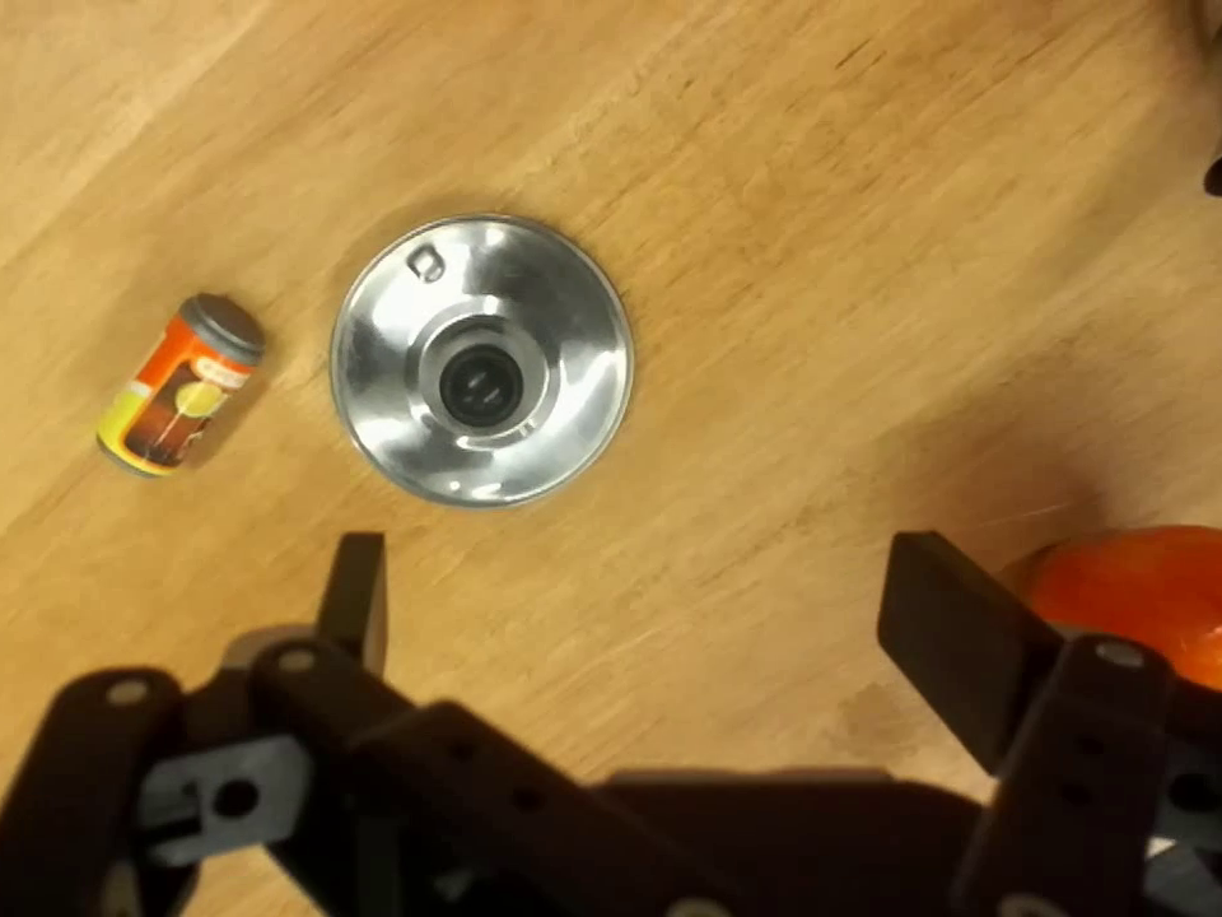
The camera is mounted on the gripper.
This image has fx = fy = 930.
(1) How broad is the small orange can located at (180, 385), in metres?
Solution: It's about 0.025 metres across.
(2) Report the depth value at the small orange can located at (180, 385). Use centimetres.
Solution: I'd estimate 27.4 centimetres.
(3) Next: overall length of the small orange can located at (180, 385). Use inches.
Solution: It comes to about 2.3 inches.
